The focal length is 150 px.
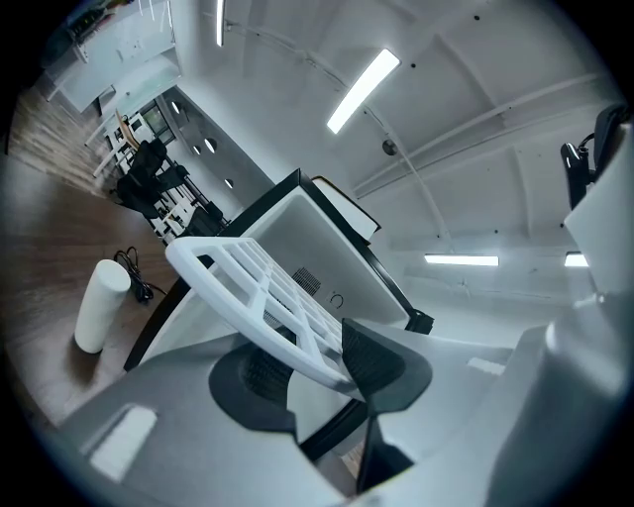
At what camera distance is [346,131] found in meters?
2.14

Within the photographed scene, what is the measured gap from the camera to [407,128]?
4.966 ft

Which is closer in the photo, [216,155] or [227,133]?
[227,133]

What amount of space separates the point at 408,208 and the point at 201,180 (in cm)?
467.1

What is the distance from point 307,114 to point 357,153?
1200 millimetres

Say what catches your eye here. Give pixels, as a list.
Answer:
- ceiling lights (361, 89)

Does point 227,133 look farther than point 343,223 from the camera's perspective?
Yes

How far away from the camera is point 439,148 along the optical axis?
138.4 centimetres

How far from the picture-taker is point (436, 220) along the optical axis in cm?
217.3

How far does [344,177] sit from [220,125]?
269.8 cm

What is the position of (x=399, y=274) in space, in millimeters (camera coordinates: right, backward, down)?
(2075, -3535, 630)

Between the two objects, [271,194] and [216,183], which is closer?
[271,194]

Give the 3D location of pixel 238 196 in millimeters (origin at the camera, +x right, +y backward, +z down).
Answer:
(-1936, -3224, -1296)

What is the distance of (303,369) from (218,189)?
423.4cm

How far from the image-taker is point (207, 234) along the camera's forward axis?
1.84m

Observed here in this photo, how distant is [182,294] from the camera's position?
6.03 inches

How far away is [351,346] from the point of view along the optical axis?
0.08 m

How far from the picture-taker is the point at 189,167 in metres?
2.76
